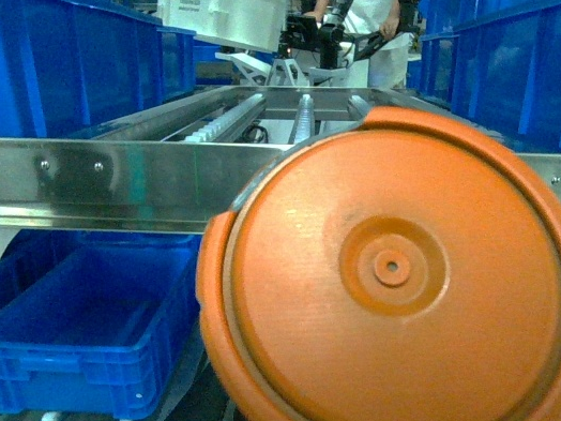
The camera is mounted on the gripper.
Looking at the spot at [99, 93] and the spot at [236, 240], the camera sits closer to the spot at [236, 240].
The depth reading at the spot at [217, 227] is 6.9 cm.
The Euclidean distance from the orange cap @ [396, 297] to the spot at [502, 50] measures 67.3 cm.
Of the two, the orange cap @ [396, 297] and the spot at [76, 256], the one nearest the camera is the orange cap @ [396, 297].
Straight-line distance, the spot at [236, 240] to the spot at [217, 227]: 0.4 cm.
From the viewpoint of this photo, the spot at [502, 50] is 61.6 cm away.
